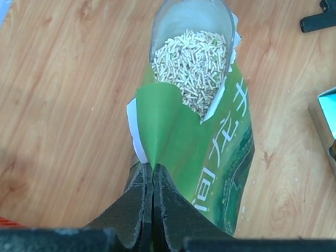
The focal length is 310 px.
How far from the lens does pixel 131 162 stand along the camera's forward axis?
17.77 inches

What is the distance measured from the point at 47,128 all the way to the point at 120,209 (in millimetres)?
439

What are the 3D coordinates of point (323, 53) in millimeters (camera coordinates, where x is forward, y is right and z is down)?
(441, 215, -100)

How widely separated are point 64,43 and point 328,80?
0.41 meters

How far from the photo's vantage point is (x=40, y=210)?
0.46m

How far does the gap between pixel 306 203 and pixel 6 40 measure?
54.7cm

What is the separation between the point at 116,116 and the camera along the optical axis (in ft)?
1.56

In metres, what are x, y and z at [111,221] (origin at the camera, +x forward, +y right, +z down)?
(0.080, -0.015, 0.025)

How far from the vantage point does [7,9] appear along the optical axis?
56.1cm

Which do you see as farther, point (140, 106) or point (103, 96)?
point (103, 96)

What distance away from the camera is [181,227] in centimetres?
7.8

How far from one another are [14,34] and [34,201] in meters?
0.29

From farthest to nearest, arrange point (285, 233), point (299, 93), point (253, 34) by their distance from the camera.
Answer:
point (253, 34) > point (299, 93) > point (285, 233)

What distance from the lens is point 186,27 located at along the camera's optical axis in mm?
215

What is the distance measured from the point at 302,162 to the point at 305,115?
0.212 feet

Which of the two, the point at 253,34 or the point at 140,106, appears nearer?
the point at 140,106

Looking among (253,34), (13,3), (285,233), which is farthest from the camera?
(13,3)

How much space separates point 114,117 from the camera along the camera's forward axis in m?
0.47

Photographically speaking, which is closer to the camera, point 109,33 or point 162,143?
point 162,143

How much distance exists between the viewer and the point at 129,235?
0.231 feet

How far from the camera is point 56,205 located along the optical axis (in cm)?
45.9

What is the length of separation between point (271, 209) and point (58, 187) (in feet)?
1.01

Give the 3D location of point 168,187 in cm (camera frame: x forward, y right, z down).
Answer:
(11.2, 0.0, 2.2)
